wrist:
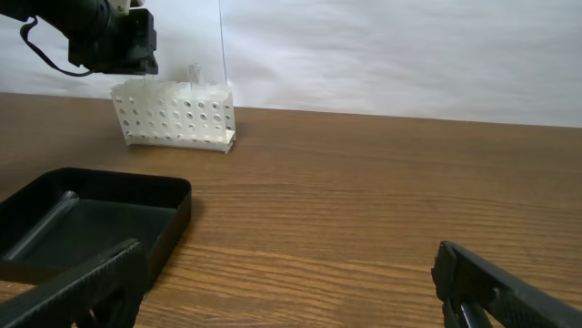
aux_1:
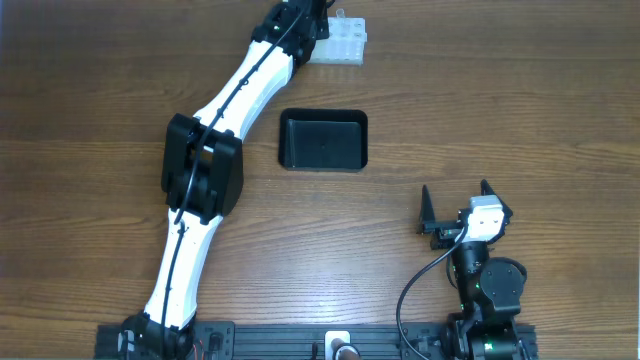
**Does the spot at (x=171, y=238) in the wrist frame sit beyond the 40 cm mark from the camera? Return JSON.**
{"answer": false}

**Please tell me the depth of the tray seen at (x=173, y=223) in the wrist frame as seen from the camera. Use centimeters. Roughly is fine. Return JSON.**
{"answer_cm": 29}

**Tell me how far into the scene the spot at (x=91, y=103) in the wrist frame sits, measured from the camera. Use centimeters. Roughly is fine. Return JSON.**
{"answer_cm": 64}

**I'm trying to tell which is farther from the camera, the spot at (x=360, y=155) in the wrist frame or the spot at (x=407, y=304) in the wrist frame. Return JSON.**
{"answer": "spot at (x=360, y=155) in the wrist frame"}

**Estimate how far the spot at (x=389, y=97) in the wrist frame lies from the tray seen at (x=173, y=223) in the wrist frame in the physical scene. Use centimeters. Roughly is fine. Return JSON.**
{"answer_cm": 48}

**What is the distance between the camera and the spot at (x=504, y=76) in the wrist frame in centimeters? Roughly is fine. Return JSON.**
{"answer_cm": 55}

